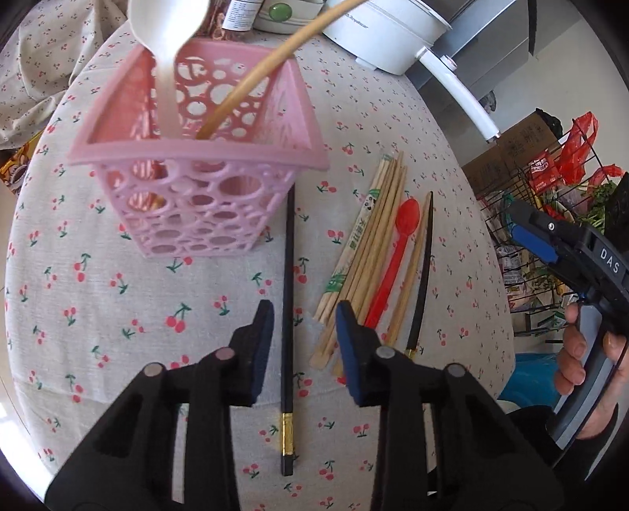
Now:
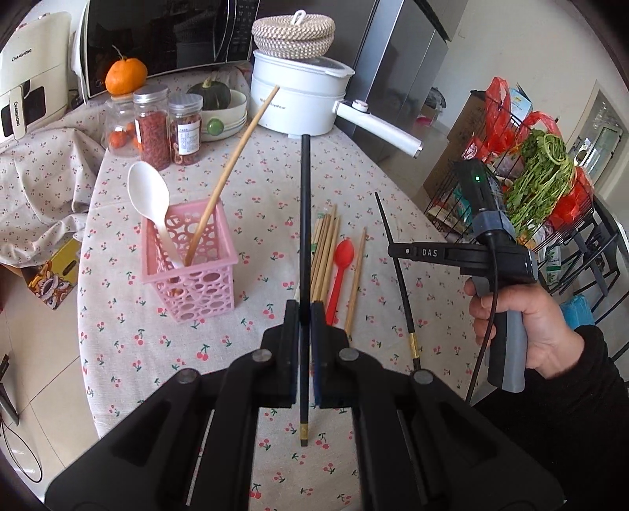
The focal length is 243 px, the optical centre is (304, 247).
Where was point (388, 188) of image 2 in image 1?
[450, 159]
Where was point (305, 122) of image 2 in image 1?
[382, 52]
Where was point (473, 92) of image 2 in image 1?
[537, 111]
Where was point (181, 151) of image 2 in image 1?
[226, 25]
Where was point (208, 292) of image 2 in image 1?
[218, 216]
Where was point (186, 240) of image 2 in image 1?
[200, 114]
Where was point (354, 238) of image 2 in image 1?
[418, 200]
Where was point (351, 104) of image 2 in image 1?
[439, 57]
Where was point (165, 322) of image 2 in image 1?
[126, 249]
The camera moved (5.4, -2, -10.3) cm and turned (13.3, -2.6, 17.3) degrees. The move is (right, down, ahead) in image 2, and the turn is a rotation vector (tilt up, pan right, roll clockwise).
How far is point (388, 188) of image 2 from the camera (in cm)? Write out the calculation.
Same point in image 1: (450, 159)
Lens distortion: too large to triangulate
Depth by eye ≈ 47.5 cm
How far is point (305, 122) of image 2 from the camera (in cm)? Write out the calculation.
Same point in image 1: (382, 52)
Lens distortion: too large to triangulate
Depth by eye ≈ 47.5 cm
